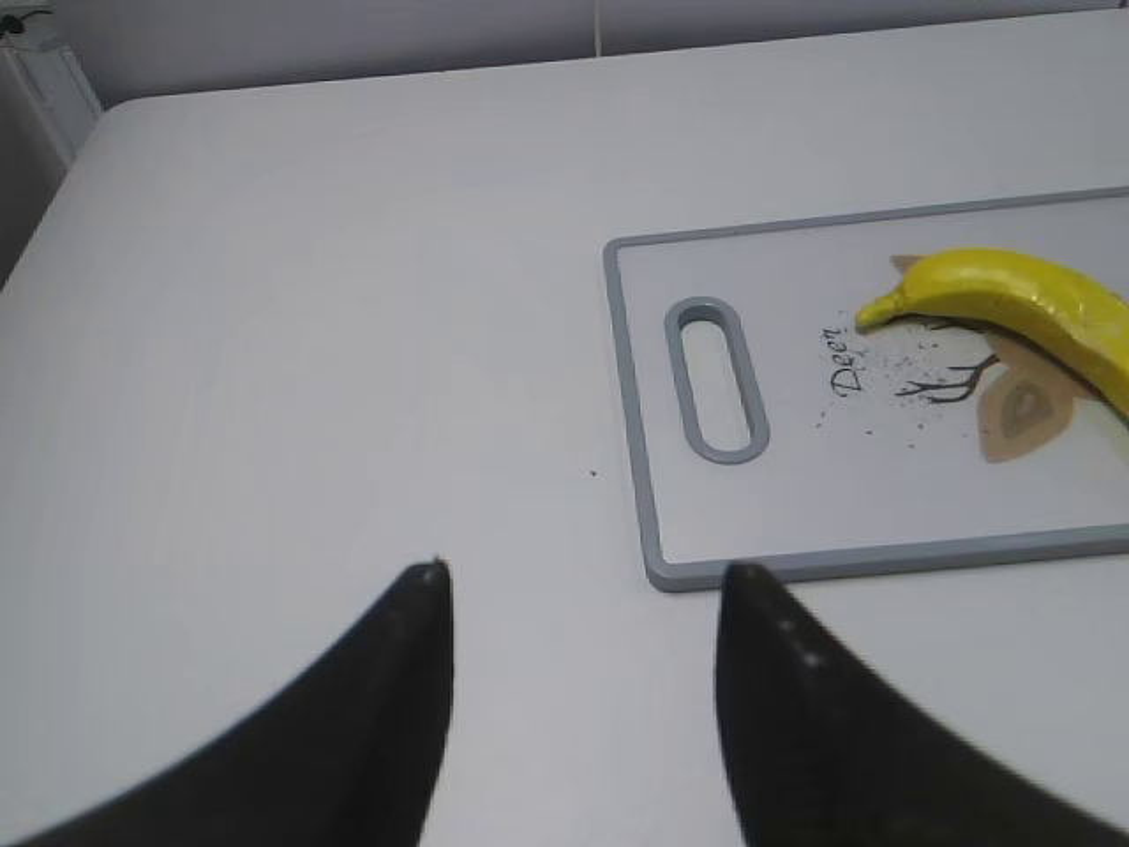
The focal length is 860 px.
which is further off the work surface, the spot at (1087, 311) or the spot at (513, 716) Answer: the spot at (1087, 311)
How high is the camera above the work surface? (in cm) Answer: about 33.7 cm
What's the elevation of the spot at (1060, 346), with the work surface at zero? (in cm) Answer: about 1.9 cm
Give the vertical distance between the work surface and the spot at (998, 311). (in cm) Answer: about 2.1 cm
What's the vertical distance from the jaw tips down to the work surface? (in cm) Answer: about 22.5 cm
